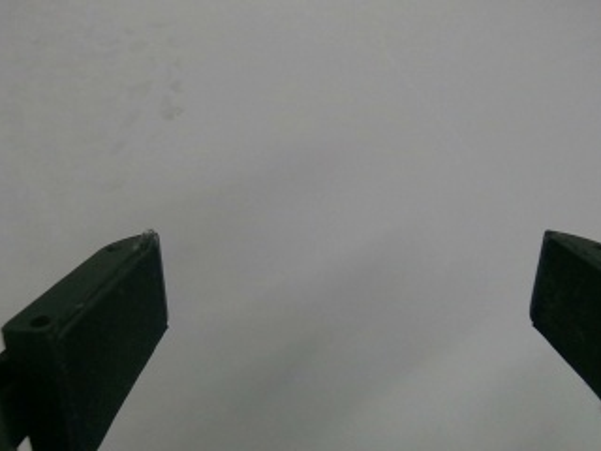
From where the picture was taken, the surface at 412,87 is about 0.242 m away.
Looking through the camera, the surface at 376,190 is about 0.198 m away.
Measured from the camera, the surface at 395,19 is 0.283 m away.
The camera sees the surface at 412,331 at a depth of 0.157 m.
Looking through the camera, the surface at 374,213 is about 0.190 m away.
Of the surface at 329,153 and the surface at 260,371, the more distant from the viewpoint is the surface at 329,153.
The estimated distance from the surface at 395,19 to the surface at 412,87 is 0.074 m.
